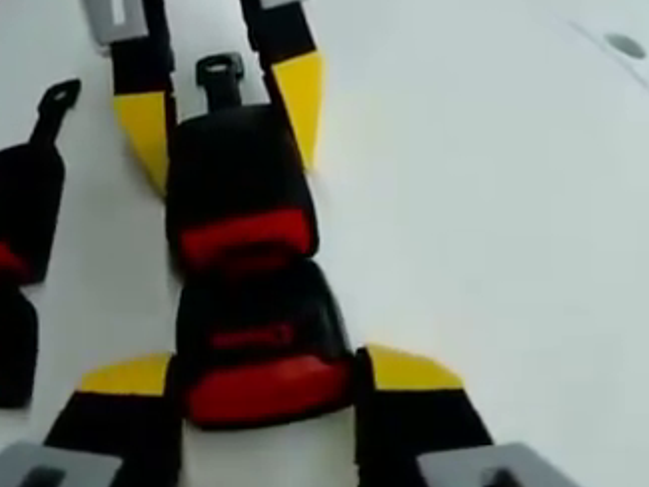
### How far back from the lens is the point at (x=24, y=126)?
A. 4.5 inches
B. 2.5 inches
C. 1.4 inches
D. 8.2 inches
D.

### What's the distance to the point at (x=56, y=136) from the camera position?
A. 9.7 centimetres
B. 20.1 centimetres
B.

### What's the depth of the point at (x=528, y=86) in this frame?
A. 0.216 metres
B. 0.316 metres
A.

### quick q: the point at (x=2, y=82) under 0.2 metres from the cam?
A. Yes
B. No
B.

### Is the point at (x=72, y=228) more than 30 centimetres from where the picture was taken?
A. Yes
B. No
B.

